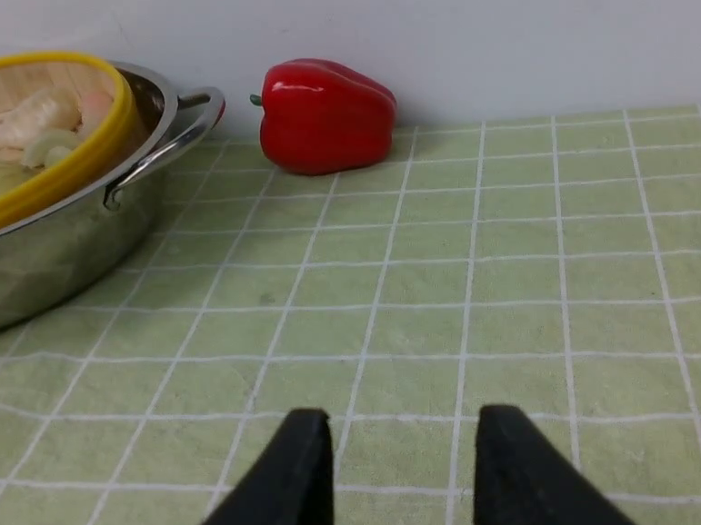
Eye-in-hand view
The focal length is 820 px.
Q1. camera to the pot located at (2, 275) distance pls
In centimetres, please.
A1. 40.9 cm.

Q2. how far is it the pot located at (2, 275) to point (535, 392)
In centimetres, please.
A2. 26.0 cm.

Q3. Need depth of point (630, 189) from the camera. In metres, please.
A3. 0.463 m.

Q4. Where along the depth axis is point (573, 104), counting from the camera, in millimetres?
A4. 550 mm.

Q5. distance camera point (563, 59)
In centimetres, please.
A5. 53.1 cm.

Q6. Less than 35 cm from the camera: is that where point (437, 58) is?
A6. No.

